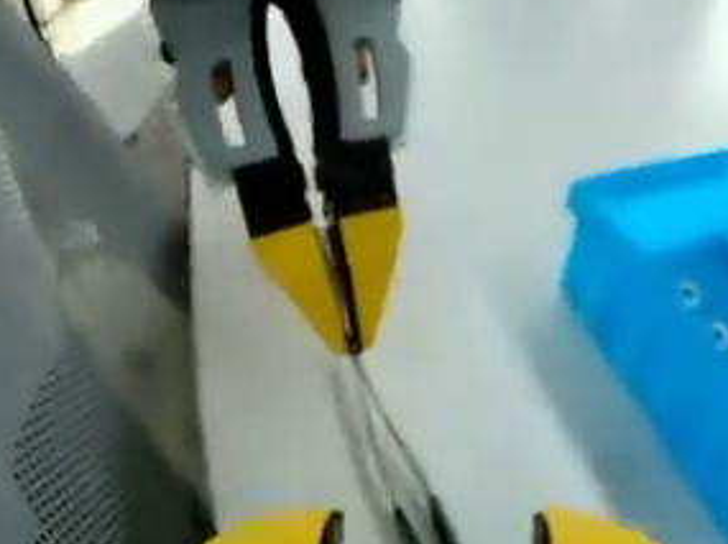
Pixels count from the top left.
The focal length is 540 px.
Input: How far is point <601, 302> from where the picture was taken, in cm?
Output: 19.3 cm
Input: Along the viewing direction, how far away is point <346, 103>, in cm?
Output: 16.6 cm
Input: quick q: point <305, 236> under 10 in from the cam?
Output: Yes
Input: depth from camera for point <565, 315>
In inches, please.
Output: 8.6 in
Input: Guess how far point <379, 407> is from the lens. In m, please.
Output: 0.194 m
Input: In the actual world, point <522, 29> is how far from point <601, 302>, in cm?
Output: 35.1 cm
